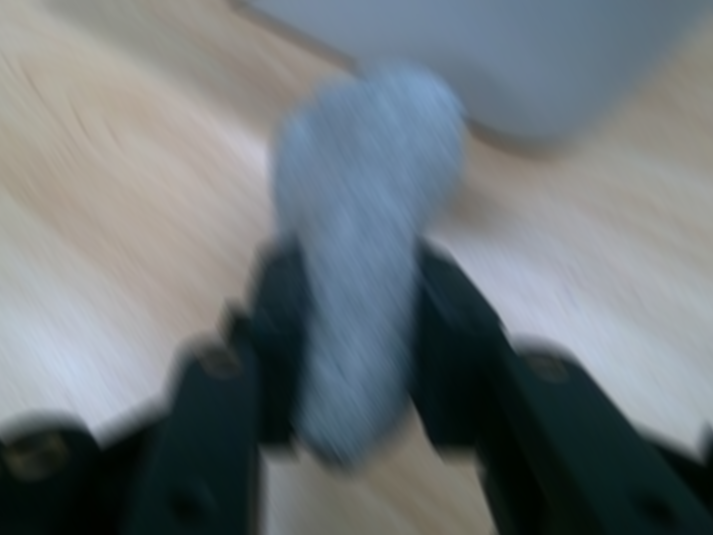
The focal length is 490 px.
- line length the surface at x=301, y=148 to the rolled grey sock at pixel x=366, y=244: 3.0 centimetres
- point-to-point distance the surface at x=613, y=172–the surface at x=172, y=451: 18.4 centimetres
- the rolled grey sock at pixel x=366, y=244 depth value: 8.5 centimetres
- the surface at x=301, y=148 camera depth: 10.2 centimetres
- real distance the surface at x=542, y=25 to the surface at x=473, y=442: 10.6 centimetres
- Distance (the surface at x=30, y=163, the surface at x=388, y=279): 16.9 centimetres
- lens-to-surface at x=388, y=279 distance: 8.4 centimetres
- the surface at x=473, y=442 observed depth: 7.9 centimetres
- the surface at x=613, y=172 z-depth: 18.5 centimetres
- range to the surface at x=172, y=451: 5.2 centimetres
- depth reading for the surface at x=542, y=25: 12.8 centimetres
